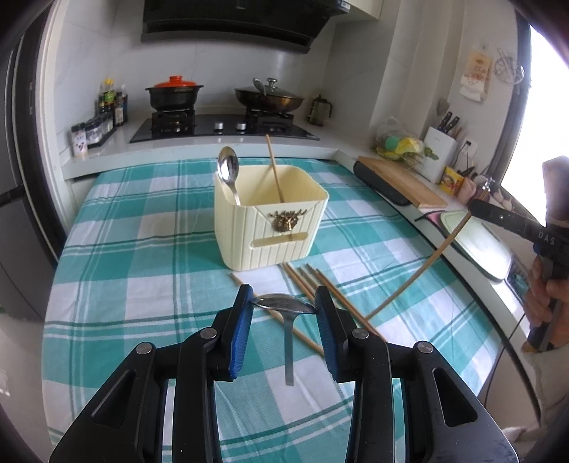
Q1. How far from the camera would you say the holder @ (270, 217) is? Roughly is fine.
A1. 30 centimetres

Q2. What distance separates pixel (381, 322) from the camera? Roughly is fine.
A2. 32 centimetres

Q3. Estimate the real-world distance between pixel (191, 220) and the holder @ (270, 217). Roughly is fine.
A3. 21 centimetres

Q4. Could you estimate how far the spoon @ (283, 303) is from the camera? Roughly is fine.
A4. 11 centimetres

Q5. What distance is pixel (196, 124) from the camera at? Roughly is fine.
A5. 78 centimetres

